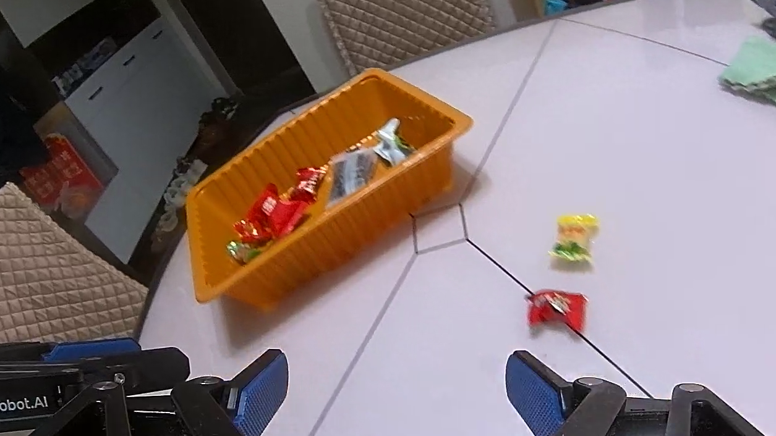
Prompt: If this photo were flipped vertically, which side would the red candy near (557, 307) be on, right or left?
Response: Right

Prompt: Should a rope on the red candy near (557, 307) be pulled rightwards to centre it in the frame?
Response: No

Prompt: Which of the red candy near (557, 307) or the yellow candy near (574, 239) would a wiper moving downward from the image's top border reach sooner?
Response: The yellow candy

